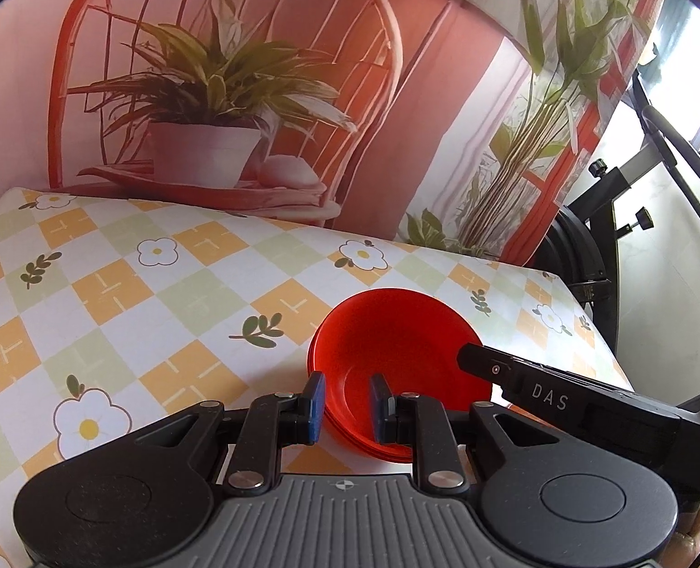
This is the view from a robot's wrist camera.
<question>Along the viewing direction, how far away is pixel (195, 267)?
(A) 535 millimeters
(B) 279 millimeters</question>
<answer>B</answer>
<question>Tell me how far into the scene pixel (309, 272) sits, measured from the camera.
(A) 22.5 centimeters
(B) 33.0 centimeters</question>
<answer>B</answer>
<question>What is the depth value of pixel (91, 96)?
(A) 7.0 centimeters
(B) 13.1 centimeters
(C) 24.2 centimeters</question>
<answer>C</answer>
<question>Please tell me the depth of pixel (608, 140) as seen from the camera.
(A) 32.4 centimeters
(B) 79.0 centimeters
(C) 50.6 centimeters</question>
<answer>B</answer>
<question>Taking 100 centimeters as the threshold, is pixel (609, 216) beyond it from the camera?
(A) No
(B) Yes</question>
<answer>A</answer>
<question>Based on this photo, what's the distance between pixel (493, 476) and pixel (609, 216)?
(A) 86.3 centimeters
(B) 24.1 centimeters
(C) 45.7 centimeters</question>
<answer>A</answer>
